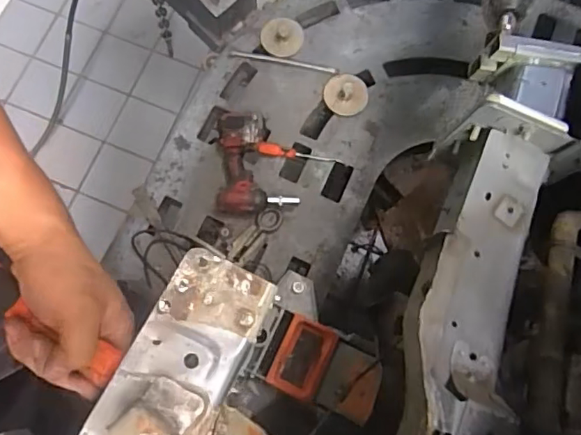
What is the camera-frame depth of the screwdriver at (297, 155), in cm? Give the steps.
Edges: (255, 146), (343, 163)
Real size across the line of sight ≈ 23.7 cm
Size in pixels = √((343 − 255)² + (163 − 146)²) = 90 px
Focal length ≈ 520 px
Distance from the camera = focal length × real size ÷ size in pixels = 520 × 23.7 ÷ 90 = 136.9 cm
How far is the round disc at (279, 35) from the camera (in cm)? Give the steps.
Edges: (259, 38), (304, 38)
Real size across the line of sight ≈ 12.9 cm
Size in pixels = 304 − 259 = 45 px
Distance from the camera = focal length × real size ÷ size in pixels = 520 × 12.9 ÷ 45 = 149.1 cm
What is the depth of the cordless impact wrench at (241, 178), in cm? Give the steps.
Edges: (249, 112), (249, 217)
Real size across the line of sight ≈ 27.1 cm
Size in pixels = 217 − 112 = 105 px
Distance from the camera = focal length × real size ÷ size in pixels = 520 × 27.1 ÷ 105 = 134.2 cm
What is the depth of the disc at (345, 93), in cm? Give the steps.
Edges: (321, 95), (369, 95)
Real size across the line of sight ≈ 13.0 cm
Size in pixels = 369 − 321 = 48 px
Distance from the camera = focal length × real size ÷ size in pixels = 520 × 13.0 ÷ 48 = 140.8 cm
